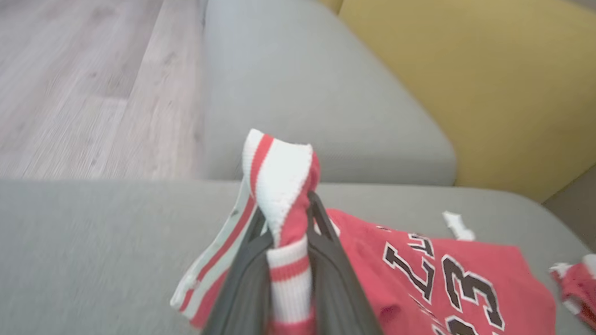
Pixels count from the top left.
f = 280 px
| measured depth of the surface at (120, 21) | 55.3 in |
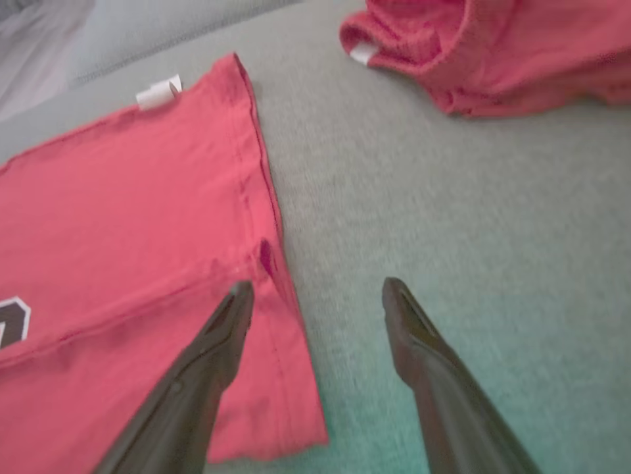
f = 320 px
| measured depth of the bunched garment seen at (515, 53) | 6.5 in |
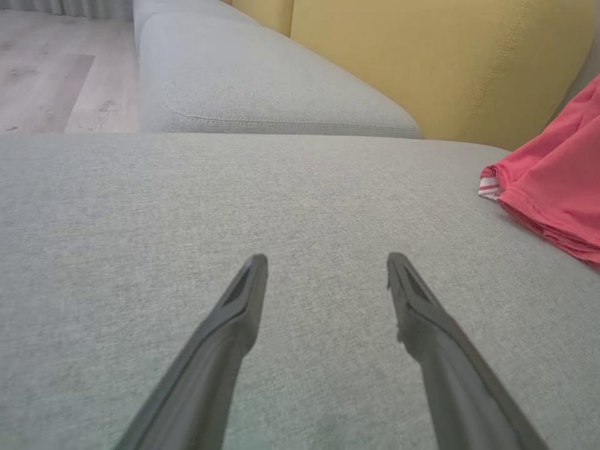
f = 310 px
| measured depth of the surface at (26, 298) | 5.7 in |
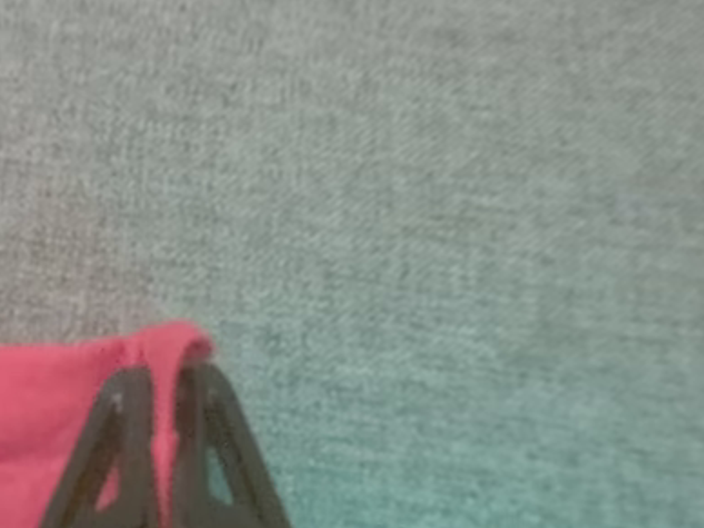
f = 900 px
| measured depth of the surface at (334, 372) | 4.2 in |
